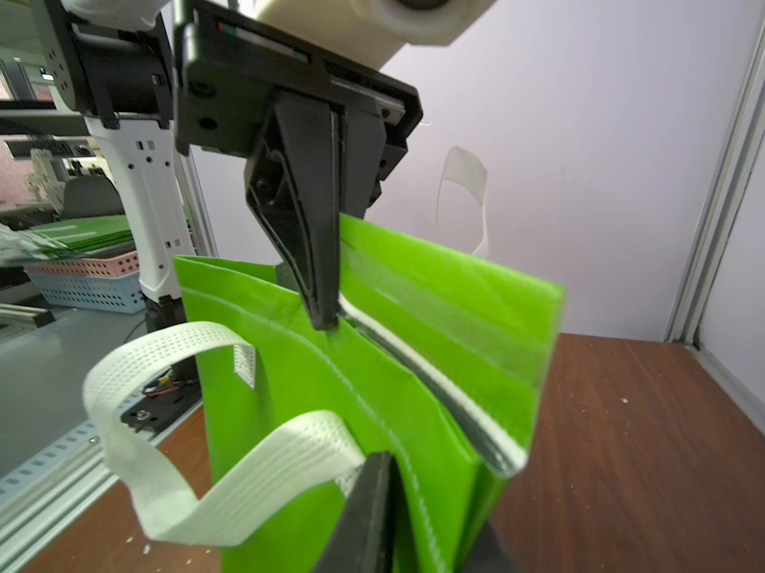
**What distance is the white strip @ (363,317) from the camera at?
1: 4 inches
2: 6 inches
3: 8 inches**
1

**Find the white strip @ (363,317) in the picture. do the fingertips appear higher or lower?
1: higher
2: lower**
2

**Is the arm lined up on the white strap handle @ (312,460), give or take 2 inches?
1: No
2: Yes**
2

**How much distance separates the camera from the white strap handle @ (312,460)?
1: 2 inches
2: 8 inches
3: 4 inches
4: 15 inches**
3

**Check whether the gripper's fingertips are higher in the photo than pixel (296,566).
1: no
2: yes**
2

